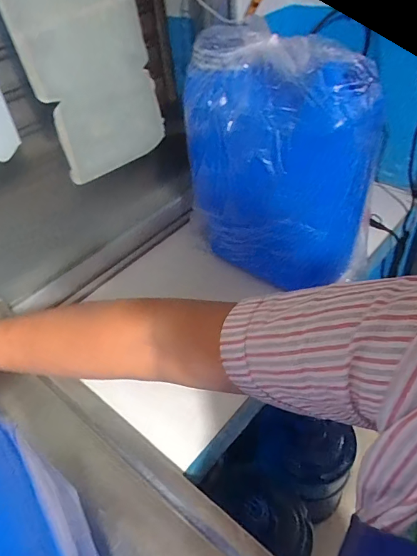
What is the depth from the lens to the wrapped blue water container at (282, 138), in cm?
74.5
